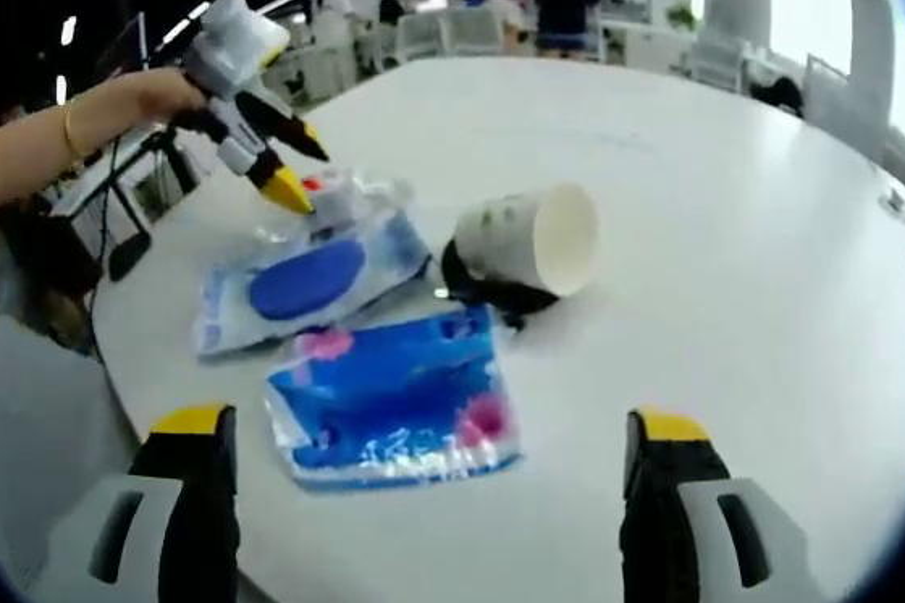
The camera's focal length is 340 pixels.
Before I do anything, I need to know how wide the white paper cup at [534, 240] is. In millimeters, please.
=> 51 mm wide.
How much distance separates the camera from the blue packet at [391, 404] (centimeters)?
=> Around 17.4 cm.
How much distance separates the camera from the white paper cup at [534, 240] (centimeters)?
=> 17.6 cm or so.
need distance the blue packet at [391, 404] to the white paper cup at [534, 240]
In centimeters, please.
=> Straight line: 11.7 cm.
